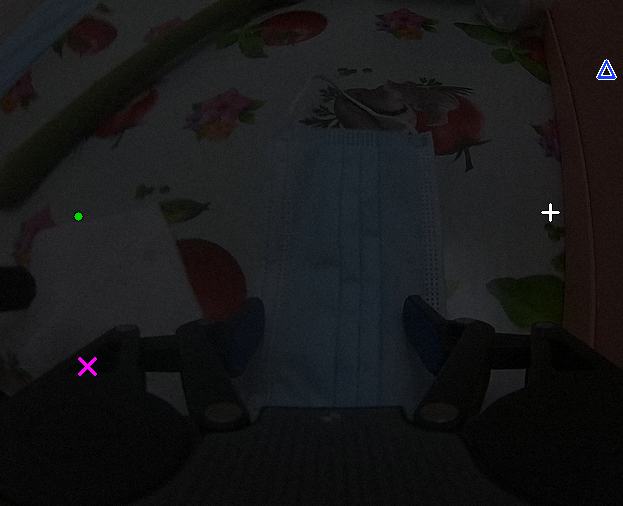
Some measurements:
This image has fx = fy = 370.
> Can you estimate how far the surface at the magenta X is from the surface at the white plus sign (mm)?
227
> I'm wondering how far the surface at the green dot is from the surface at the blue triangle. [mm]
345
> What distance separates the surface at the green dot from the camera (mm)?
223
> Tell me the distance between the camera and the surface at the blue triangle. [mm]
131
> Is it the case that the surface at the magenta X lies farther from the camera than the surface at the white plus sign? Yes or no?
no
